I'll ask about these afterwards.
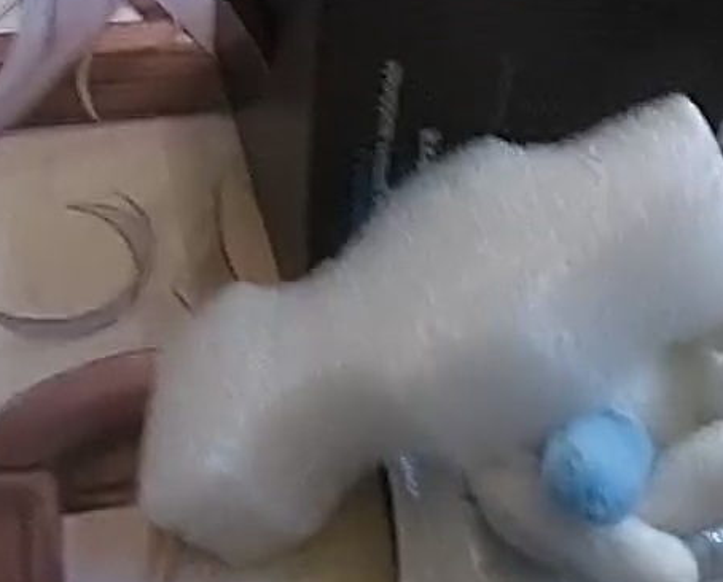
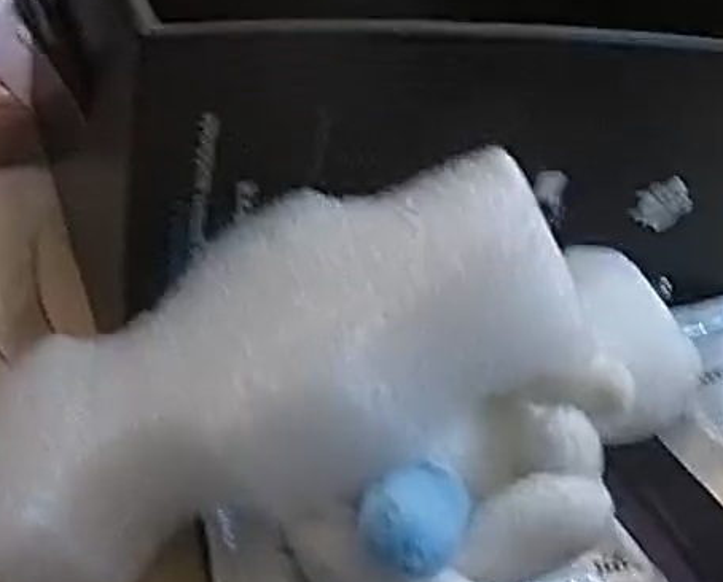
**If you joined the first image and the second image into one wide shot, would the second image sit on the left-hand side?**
No

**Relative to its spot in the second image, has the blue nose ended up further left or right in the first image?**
Right

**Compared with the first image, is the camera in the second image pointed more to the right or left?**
Right

